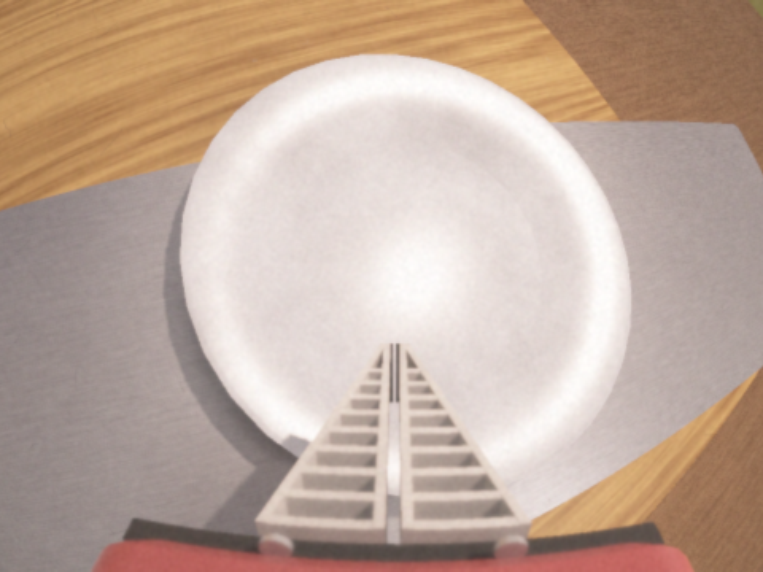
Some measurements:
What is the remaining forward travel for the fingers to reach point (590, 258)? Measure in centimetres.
~11 cm.
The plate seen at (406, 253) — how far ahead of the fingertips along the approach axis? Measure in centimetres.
~10 cm.
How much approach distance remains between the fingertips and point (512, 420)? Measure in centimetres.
~5 cm.
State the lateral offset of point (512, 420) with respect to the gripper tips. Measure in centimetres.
5 cm right.
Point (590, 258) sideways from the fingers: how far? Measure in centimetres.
11 cm right.
